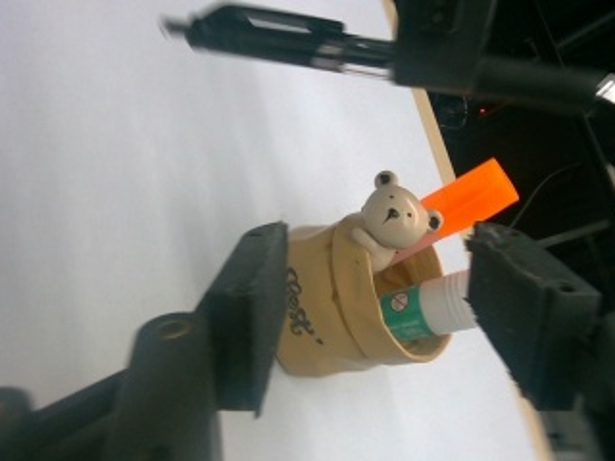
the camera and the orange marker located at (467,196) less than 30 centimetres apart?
Yes

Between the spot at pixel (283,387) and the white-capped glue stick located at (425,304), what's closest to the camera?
The white-capped glue stick located at (425,304)

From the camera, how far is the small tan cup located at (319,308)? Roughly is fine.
19 centimetres

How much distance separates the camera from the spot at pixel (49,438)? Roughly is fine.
6 centimetres

